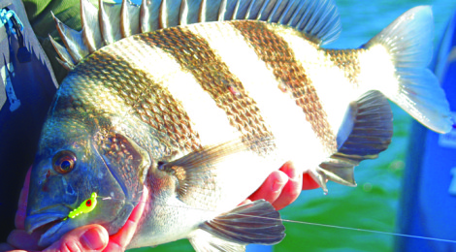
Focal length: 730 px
[request] The green jig head lure seen at (x=84, y=206) — how wide is it in reality?
[reply] 0.9 centimeters
[request] How long would the green jig head lure seen at (x=84, y=206) be if I held it up to a ruler?
(A) 4.9 centimeters
(B) 3.4 centimeters
[reply] B
[request] Tell me how far into the scene the green jig head lure seen at (x=84, y=206) sits, measured from the camera.
(A) 264.6 centimeters
(B) 542.7 centimeters
(C) 62.9 centimeters
(D) 129.0 centimeters
[reply] C
